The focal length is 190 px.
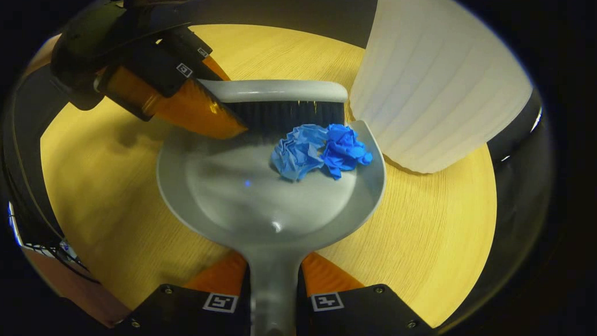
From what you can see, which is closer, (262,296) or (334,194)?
(262,296)

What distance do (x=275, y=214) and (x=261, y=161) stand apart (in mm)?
63

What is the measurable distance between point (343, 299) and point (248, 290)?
5.4 centimetres

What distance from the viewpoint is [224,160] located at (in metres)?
0.177

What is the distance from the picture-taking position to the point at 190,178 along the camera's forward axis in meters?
0.157

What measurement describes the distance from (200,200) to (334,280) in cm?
13.7

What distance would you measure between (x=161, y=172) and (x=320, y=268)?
152 millimetres

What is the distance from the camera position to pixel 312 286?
88mm

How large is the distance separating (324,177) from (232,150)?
0.100 meters

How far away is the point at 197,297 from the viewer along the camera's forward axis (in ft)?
0.194

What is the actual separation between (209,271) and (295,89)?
17.9cm

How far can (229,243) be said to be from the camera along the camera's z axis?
122 mm

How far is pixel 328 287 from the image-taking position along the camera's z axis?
8.6cm

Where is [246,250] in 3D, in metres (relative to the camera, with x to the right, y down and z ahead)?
(-0.035, 0.067, 0.116)

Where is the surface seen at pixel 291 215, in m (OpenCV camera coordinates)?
(-0.006, 0.049, 0.166)

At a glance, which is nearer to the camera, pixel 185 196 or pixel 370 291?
pixel 370 291

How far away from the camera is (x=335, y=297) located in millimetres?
72

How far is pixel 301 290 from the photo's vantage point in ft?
0.280

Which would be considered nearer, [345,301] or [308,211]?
[345,301]

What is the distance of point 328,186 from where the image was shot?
7.14 inches

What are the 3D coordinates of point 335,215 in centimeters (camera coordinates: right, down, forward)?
(3.6, 5.1, 16.8)
